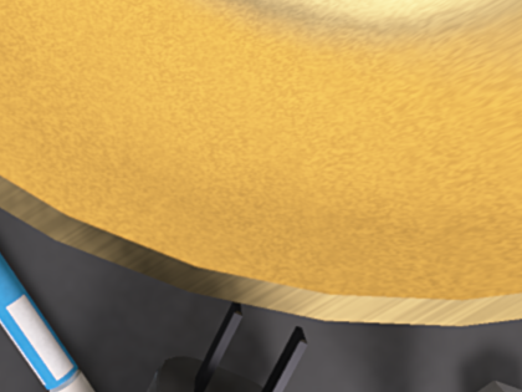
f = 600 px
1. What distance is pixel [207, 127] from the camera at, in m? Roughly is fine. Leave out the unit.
0.08
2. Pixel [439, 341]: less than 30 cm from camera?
yes
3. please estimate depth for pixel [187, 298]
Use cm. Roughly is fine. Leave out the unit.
12
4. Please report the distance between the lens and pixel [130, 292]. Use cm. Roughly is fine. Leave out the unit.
12
